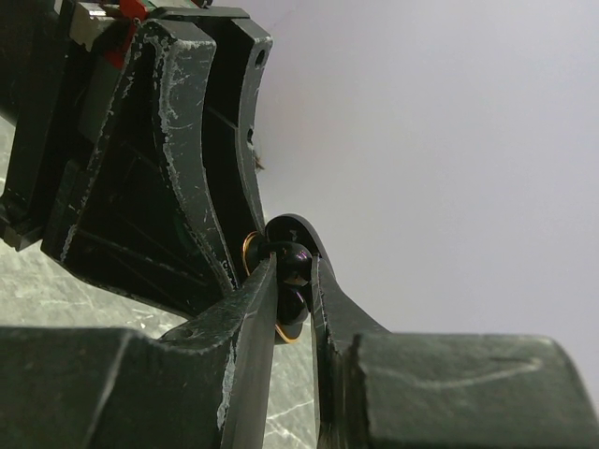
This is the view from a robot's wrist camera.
[request] Estimate the camera's range to the spot at (412,94). (Unit: inches)
[reply] Maybe 29.1in.
[request] For this photo, is the spot at (534,32) or the spot at (109,162) closer to the camera?
[reply] That would be the spot at (109,162).
[request] Does the spot at (281,398) lie beyond 10in of the camera? True or false?
[reply] True.
[request] How far away from the viewer does the spot at (333,334) sit? (Unit: inches)
[reply] I'd estimate 2.9in.
[request] From the camera, how far is the spot at (23,207)? (Unit: inches)
[reply] About 4.9in from the camera.
[request] please estimate depth for the spot at (76,238)
(Unit: inches)
[reply] Around 5.1in.
